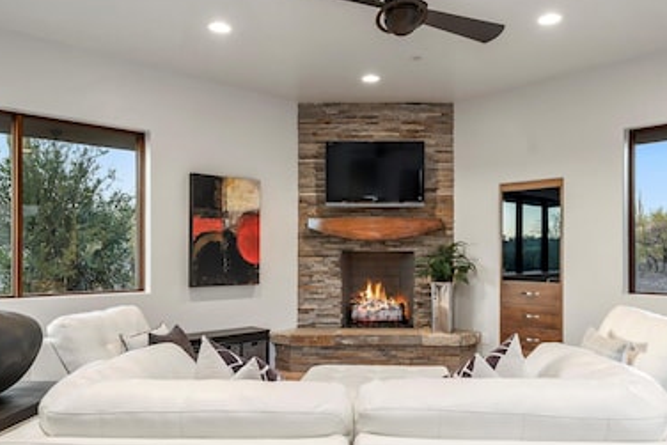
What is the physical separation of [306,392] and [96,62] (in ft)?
13.4

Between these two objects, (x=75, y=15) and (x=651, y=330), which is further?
(x=75, y=15)

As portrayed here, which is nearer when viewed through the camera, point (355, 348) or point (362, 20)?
point (362, 20)

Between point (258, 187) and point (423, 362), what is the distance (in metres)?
2.36

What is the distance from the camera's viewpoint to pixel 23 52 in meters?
4.41

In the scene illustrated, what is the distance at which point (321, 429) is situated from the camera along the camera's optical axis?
148 cm

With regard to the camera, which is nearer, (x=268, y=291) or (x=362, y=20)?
(x=362, y=20)

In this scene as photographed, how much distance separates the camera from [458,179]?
5823 mm

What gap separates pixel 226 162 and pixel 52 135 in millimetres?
1460

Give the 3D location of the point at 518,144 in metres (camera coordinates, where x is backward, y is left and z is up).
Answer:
(-5.39, -1.78, 0.74)

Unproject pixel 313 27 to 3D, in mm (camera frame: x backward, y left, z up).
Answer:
(-4092, 131, 1346)

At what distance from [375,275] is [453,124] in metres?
1.78

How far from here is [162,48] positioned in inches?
182

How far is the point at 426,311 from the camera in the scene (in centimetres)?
575

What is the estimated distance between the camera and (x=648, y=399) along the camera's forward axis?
1434 mm

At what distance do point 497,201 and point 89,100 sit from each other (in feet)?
12.1

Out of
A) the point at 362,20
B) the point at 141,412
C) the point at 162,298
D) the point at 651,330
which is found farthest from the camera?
the point at 162,298

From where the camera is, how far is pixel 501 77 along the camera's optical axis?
16.8 ft

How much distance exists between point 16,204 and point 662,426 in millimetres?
4541

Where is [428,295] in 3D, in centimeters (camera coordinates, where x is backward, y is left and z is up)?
(-576, -99, -76)

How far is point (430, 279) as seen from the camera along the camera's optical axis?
5707mm

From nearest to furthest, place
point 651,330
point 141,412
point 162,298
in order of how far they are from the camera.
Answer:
point 141,412
point 651,330
point 162,298

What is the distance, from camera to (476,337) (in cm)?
538
